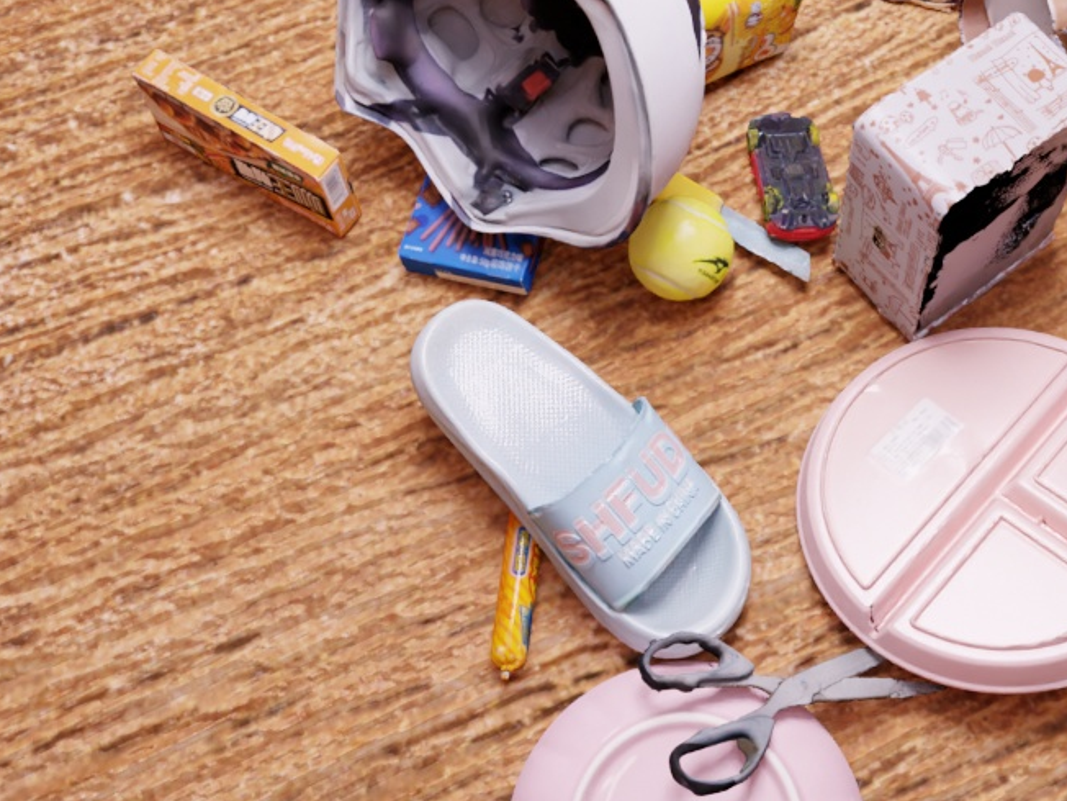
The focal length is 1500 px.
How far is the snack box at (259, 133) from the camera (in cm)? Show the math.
Edges: (133, 76), (359, 204)
Actual size parallel to the image plane ~ 16.8 cm
Apparent size = sqrt((359 - 133)**2 + (204 - 76)**2) = 260 px
Distance = focal length * actual size / apparent size = 1500 * 16.8 / 260 = 96.9 cm
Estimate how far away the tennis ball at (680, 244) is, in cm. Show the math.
Edges: (627, 250), (734, 250)
Actual size parallel to the image plane ~ 6.7 cm
Apparent size = 734 - 627 = 107 px
Distance = focal length * actual size / apparent size = 1500 * 6.7 / 107 = 93.9 cm
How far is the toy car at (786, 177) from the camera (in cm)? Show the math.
Edges: (778, 112), (806, 242)
Actual size parallel to the image plane ~ 8.7 cm
Apparent size = sqrt((806 - 778)**2 + (242 - 112)**2) = 133 px
Distance = focal length * actual size / apparent size = 1500 * 8.7 / 133 = 98.1 cm
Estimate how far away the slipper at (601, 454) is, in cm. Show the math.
Edges: (453, 304), (722, 633)
Actual size parallel to the image plane ~ 24.0 cm
Apparent size = sqrt((722 - 453)**2 + (633 - 304)**2) = 425 px
Distance = focal length * actual size / apparent size = 1500 * 24.0 / 425 = 84.7 cm
